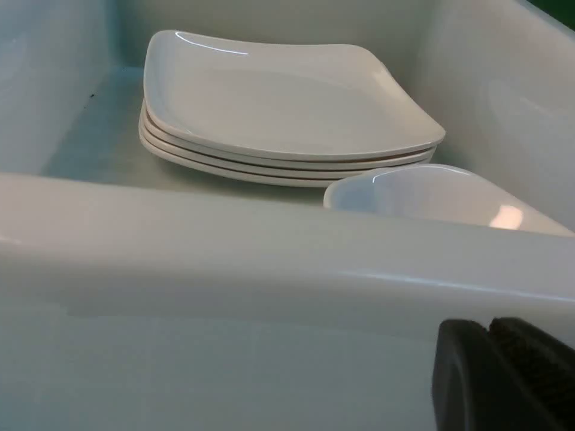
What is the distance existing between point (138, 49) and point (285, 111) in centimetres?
22.9

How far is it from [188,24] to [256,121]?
0.215m

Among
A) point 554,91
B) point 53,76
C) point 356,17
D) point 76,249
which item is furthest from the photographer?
point 356,17

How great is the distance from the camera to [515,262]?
139 mm

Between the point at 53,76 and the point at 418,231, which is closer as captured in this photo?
the point at 418,231

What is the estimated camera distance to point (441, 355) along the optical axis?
4.55 inches

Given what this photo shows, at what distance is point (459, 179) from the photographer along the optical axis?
0.307 metres

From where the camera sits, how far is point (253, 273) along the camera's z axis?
12.7 centimetres

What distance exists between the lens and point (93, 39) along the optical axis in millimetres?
515

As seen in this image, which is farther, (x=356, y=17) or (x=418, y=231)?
(x=356, y=17)

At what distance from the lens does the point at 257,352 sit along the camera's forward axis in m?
0.145

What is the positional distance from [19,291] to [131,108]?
0.407 metres

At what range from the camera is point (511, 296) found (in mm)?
131

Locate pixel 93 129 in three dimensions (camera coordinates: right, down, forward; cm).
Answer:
(-16.7, -7.4, 46.4)

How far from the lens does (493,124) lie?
0.430 meters

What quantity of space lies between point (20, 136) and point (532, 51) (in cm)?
36.3

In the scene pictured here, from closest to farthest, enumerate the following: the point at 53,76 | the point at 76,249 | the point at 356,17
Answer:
1. the point at 76,249
2. the point at 53,76
3. the point at 356,17

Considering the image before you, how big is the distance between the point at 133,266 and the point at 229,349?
3.7 centimetres

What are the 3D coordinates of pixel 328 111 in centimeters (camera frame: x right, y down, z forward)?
(3.5, -8.8, 45.9)

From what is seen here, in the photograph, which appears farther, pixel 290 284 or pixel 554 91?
pixel 554 91

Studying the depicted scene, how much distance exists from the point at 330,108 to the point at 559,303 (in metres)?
0.352

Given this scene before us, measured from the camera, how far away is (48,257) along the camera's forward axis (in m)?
0.124

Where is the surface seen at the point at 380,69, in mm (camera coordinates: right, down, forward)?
(90, -141, 530)
